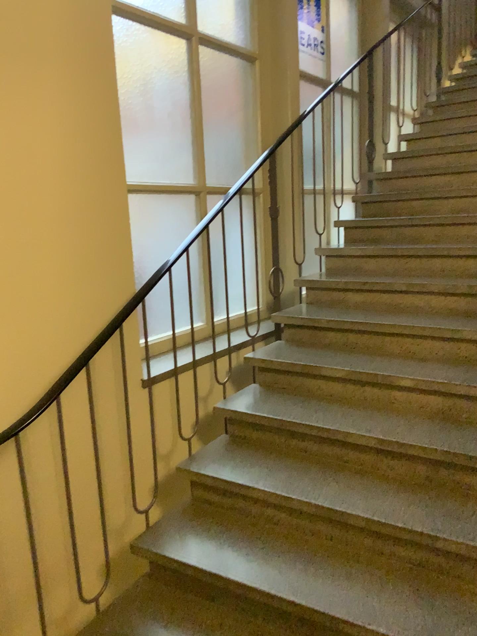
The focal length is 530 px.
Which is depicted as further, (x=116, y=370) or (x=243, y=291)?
(x=243, y=291)

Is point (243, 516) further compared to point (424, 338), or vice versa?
point (424, 338)

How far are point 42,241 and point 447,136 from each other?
3.50m

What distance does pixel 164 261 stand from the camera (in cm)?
280

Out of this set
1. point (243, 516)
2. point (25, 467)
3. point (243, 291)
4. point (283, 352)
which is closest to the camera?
point (25, 467)

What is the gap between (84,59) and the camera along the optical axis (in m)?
2.07

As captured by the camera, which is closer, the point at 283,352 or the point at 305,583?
the point at 305,583

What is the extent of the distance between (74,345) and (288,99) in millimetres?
2292

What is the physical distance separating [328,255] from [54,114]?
80.8 inches

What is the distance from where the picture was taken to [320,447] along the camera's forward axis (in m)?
2.30

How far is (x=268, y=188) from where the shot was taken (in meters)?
3.06

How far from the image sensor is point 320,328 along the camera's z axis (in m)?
2.88

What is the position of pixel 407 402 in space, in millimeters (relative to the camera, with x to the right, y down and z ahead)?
(752, 404, 2330)

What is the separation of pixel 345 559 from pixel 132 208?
1.83 metres

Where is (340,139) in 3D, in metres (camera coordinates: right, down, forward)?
(0.83, -1.38, 4.24)

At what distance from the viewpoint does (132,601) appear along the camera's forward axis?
193 centimetres

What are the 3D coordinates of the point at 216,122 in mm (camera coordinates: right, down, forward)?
(-139, -1236, 3441)

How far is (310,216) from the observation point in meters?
3.57

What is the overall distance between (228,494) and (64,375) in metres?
0.83

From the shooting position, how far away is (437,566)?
5.84 feet

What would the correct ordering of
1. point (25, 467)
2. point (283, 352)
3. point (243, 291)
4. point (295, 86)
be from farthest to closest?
point (295, 86), point (243, 291), point (283, 352), point (25, 467)

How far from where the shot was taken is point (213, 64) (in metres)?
3.34

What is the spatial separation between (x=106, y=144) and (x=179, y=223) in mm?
835
